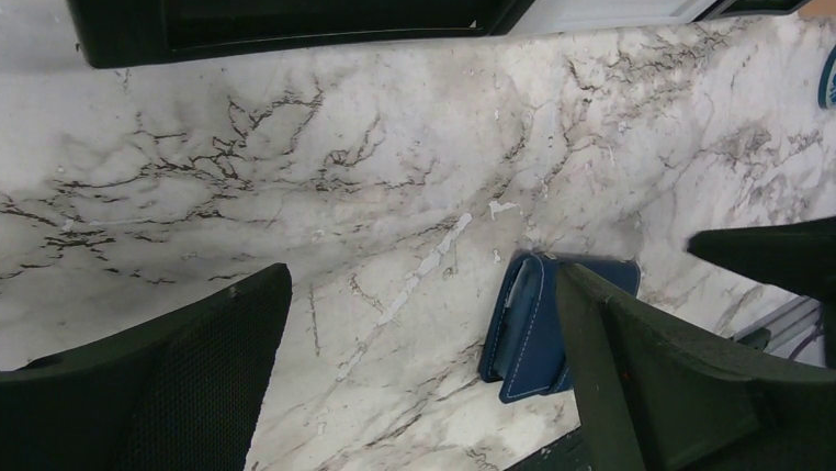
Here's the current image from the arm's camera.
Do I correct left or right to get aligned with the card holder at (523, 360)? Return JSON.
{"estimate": "right"}
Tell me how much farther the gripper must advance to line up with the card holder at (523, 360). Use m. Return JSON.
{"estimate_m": 0.014}
